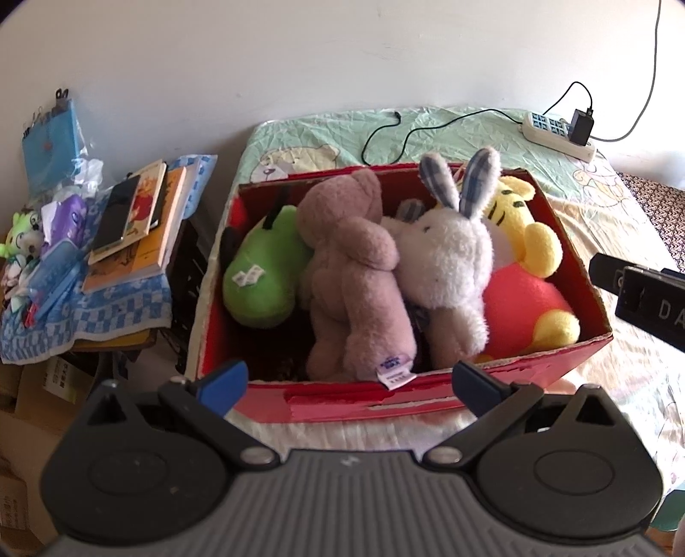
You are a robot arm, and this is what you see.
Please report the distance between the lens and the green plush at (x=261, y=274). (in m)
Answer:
0.211 m
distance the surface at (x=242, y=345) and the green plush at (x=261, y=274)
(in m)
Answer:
0.071 m
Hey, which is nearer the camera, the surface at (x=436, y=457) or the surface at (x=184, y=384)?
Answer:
the surface at (x=436, y=457)
